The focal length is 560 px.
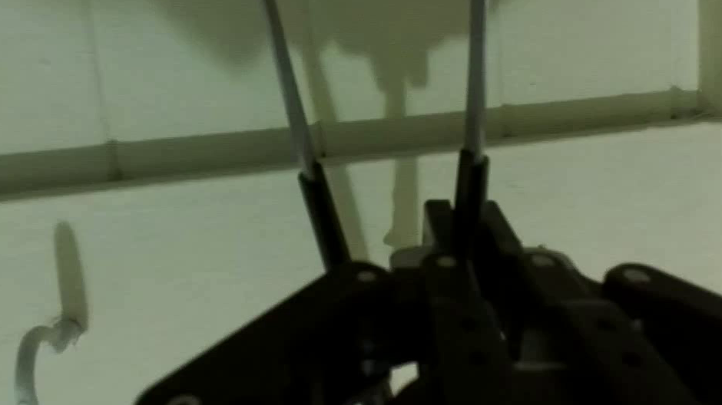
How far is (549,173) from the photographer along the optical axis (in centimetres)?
23.7

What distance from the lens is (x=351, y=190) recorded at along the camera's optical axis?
8.74 inches

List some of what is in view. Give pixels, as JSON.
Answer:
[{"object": "curled hook", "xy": [23, 373]}]

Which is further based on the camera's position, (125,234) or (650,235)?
(650,235)

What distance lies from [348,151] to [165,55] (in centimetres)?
8.3

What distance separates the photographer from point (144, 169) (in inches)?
8.87

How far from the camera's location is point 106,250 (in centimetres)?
21.0

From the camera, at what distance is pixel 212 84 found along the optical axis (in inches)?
8.80

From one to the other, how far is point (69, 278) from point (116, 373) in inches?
1.64

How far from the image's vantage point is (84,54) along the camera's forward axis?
0.213 meters

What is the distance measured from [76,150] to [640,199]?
0.236 metres

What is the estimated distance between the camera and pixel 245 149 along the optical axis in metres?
0.231

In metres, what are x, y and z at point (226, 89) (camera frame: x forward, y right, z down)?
(0.225, -0.054, -0.046)

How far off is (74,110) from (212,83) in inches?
2.11

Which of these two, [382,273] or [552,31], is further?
[552,31]

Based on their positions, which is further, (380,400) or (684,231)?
(684,231)

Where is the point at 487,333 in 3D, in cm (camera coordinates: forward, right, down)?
(9.7, 2.1, 2.2)

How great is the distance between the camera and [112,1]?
0.690ft
